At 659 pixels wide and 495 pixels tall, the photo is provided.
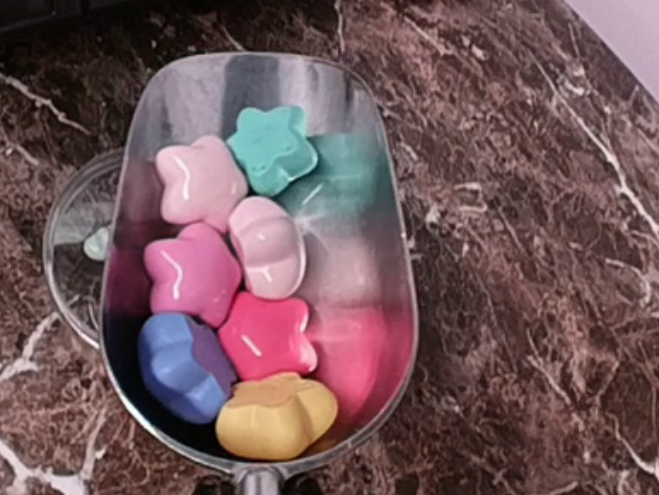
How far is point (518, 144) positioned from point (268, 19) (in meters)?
0.208

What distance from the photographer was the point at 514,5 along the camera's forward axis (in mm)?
495

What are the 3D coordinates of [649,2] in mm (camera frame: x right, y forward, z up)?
(327, 491, 233)

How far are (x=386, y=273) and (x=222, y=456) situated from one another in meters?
0.047

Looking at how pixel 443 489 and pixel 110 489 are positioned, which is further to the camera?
pixel 443 489

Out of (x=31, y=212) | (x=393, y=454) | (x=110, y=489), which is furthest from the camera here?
(x=393, y=454)

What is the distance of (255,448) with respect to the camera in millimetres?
90

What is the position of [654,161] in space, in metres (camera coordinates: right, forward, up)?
(0.310, 0.493, 0.075)

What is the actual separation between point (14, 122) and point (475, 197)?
30.0 cm

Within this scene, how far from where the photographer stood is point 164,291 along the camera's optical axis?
107mm

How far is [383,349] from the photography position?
0.107 meters

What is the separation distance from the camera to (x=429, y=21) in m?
0.442

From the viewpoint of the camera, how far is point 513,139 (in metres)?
0.428

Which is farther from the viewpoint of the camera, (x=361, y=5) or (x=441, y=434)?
(x=361, y=5)

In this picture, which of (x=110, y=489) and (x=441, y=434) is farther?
(x=441, y=434)

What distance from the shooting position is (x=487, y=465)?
0.331 m

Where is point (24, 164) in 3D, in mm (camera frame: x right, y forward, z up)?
(-168, 290, 44)

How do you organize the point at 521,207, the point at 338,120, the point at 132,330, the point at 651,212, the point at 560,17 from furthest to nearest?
the point at 560,17 → the point at 651,212 → the point at 521,207 → the point at 338,120 → the point at 132,330

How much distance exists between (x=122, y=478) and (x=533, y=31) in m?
0.481

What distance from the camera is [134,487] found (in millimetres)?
259

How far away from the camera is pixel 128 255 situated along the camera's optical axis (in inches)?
4.12

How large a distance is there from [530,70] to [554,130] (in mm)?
59
